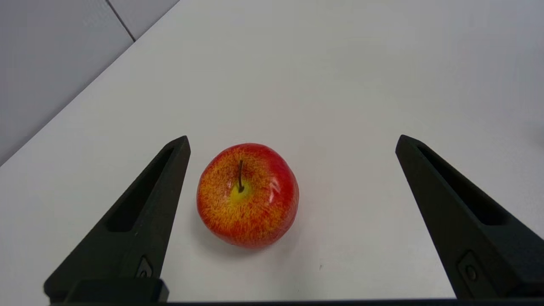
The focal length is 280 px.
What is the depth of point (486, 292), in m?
0.07
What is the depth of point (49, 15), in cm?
31.3
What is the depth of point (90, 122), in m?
0.34
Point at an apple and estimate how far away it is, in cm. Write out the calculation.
Position in the image: (248, 186)
Opposite edges: (212, 160), (285, 233)
Size in pixels = √((285 − 212)² + (233 − 160)²) = 103 px
Physical size ≈ 7.6 cm
Distance = focal length × physical size / size in pixels = 280 × 7.6 / 103 = 20.7 cm
